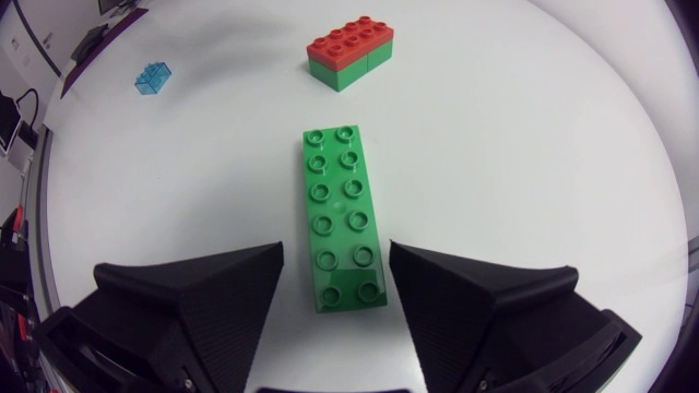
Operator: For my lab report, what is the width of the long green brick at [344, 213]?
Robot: 3.0 centimeters
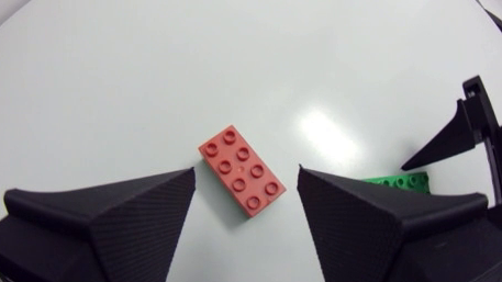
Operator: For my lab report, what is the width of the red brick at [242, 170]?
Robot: 3.2 centimeters
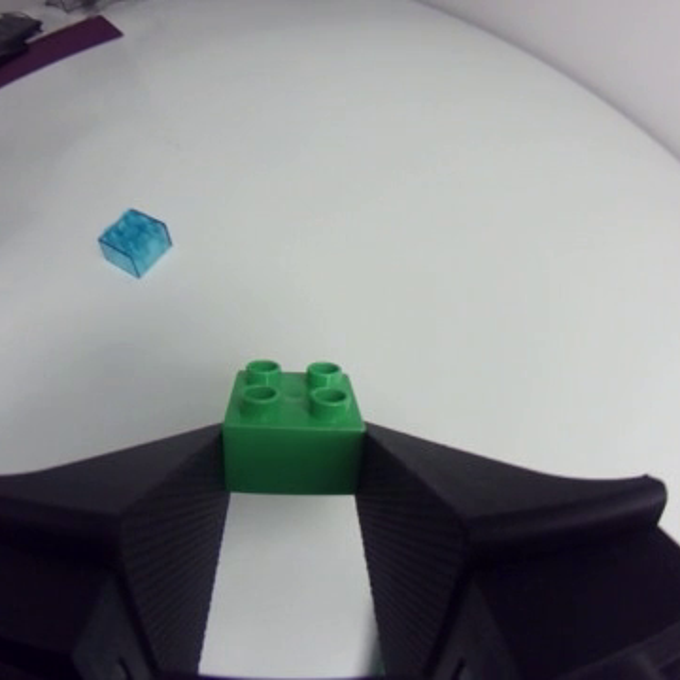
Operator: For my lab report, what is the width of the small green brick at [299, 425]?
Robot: 3.3 centimeters
